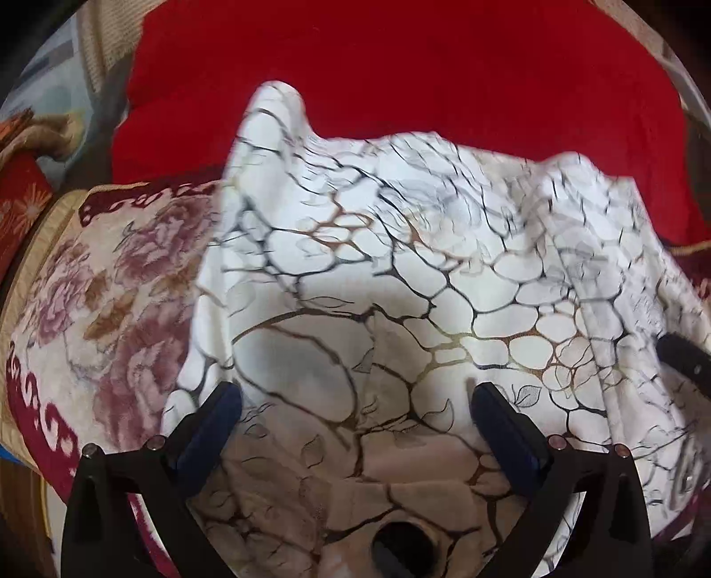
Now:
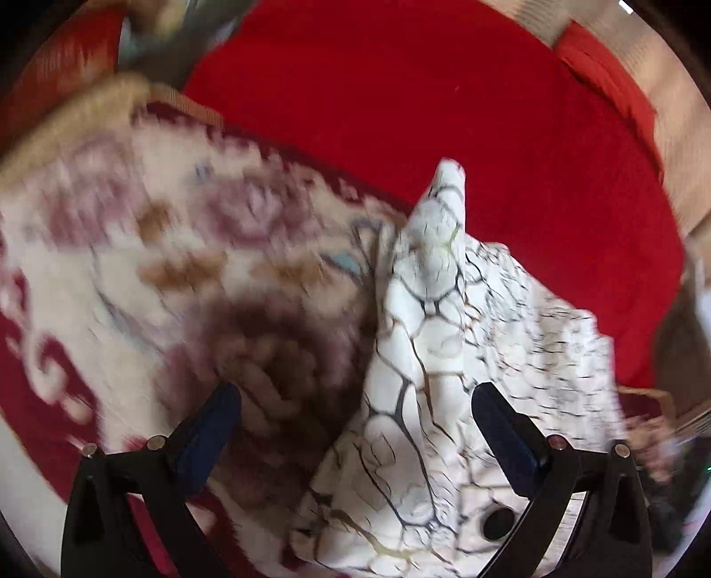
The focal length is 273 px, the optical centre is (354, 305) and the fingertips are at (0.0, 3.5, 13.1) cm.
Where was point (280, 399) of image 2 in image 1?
[158, 394]
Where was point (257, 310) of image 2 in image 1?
[151, 322]
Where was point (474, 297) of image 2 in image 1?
[353, 202]
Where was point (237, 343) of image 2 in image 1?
[140, 355]
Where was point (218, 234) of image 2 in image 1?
[133, 276]
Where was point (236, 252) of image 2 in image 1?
[144, 283]
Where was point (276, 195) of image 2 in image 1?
[179, 217]
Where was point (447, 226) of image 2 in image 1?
[237, 157]
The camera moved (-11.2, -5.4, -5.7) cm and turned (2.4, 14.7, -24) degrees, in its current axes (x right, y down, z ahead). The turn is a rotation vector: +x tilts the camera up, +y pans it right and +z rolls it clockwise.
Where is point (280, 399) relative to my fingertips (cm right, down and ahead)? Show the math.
Same point in image 1: (158, 394)
Lens distortion: too large to triangulate
Depth by eye ≈ 15.0 cm
Right of the camera ≈ -4.3 cm
Down from the camera ≈ 5.6 cm
Offset = (right, down, depth) − fingertips = (-4.3, 5.6, 15.0) − (0.0, 3.5, 13.1) = (-4.3, 2.1, 1.9) cm
Between the fingers? no
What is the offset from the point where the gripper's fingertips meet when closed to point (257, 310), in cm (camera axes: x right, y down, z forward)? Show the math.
Same point in image 1: (151, 322)
Lens distortion: too large to triangulate
Depth by eye ≈ 17.6 cm
Right of the camera ≈ -6.5 cm
Down from the camera ≈ 0.3 cm
Offset = (right, down, depth) − fingertips = (-6.5, 0.3, 17.6) − (0.0, 3.5, 13.1) = (-6.5, -3.2, 4.5) cm
Between the fingers? no
